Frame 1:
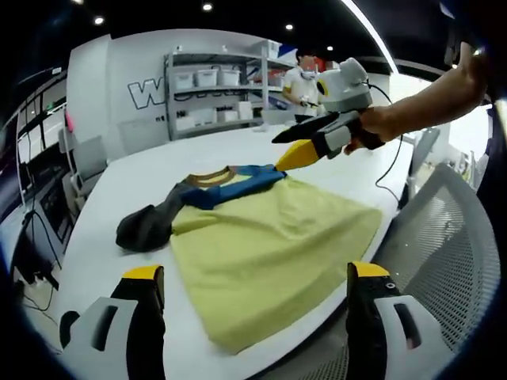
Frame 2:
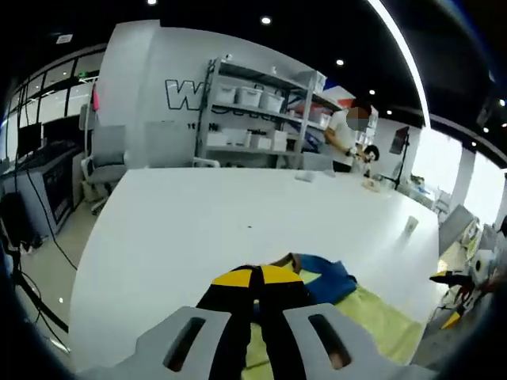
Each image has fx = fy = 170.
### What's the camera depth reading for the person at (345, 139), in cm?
157.4

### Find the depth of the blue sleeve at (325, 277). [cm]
31.9

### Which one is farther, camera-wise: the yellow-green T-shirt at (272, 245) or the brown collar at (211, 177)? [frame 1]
brown collar

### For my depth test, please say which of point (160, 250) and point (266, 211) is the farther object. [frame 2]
point (266, 211)

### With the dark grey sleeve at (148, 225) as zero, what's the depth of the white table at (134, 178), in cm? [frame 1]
26.5

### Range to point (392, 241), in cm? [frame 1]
22.3

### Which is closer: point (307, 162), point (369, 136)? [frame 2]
point (307, 162)

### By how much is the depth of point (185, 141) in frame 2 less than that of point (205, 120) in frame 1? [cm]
91.9

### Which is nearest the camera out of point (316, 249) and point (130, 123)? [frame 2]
point (316, 249)

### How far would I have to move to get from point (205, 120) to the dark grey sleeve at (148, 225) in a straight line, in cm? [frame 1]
236.9

